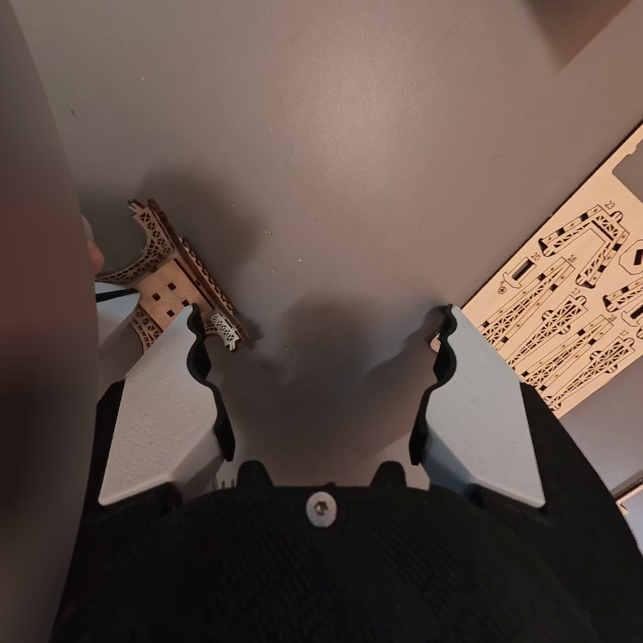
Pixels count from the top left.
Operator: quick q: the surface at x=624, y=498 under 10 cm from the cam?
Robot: No
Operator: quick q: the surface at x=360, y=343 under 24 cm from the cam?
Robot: Yes
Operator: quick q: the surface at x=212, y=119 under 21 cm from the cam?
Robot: Yes
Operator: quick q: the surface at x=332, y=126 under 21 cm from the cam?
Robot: Yes
